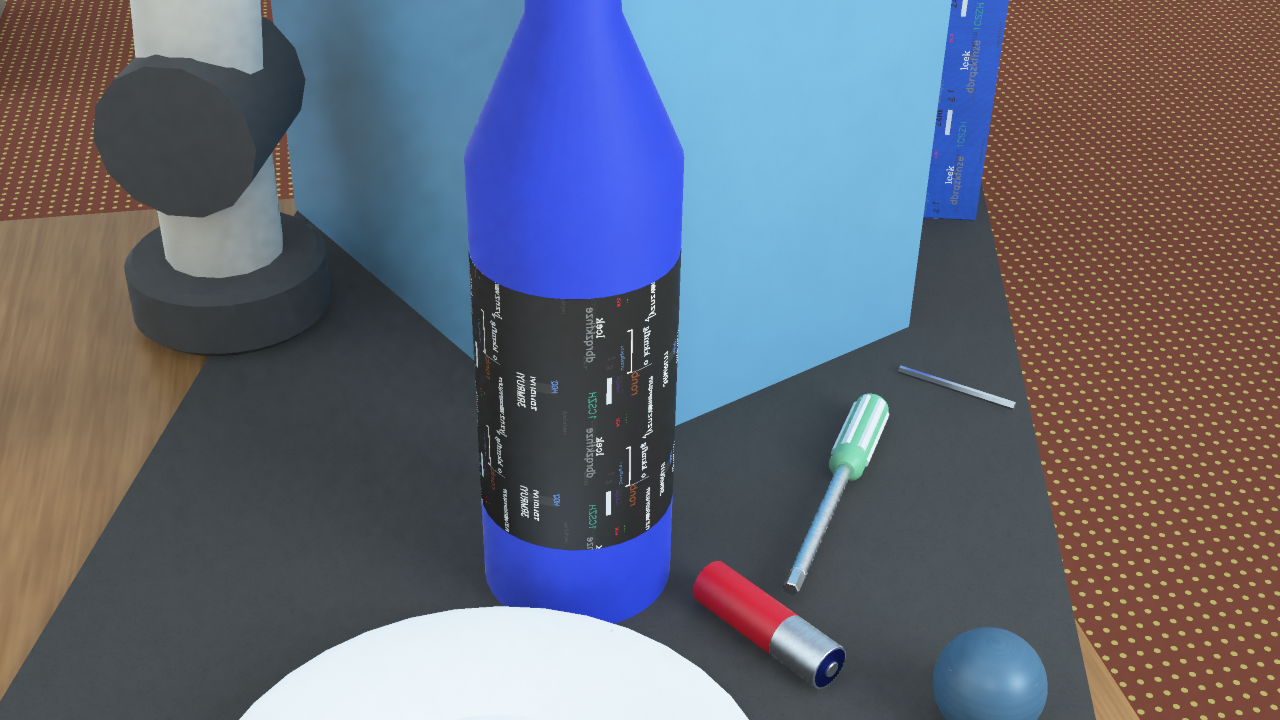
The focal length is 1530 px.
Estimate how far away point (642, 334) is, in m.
0.536
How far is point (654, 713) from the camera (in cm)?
54.7
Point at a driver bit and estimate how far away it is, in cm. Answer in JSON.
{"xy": [957, 387], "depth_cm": 74.1}
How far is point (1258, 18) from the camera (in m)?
3.468
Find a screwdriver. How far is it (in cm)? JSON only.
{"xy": [844, 470], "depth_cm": 66.9}
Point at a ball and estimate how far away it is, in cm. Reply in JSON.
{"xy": [989, 677], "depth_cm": 53.1}
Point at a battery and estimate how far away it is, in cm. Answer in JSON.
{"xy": [769, 624], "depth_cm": 58.0}
